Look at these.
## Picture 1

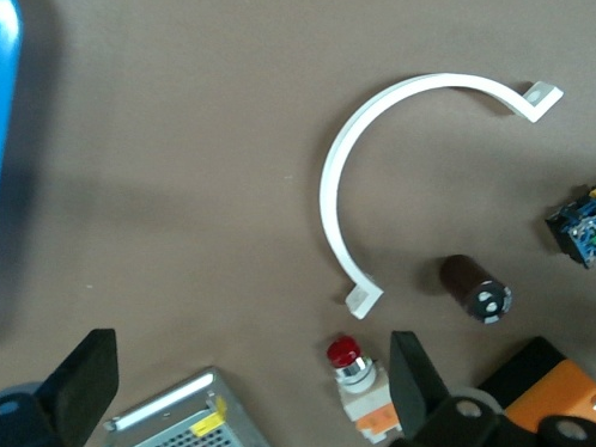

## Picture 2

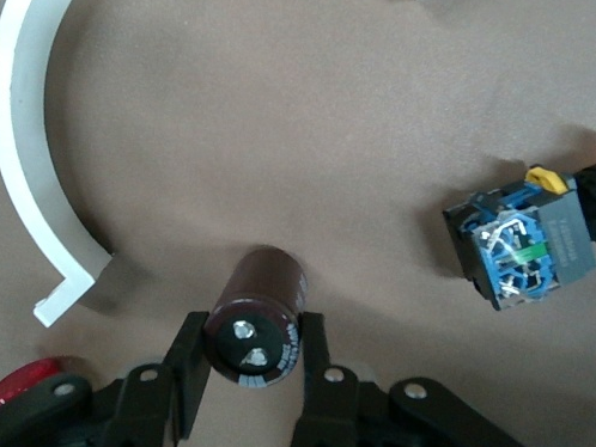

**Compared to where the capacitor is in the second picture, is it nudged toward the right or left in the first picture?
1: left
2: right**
2

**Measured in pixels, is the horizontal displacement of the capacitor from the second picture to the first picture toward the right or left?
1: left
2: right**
2

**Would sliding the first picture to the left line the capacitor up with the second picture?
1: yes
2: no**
1

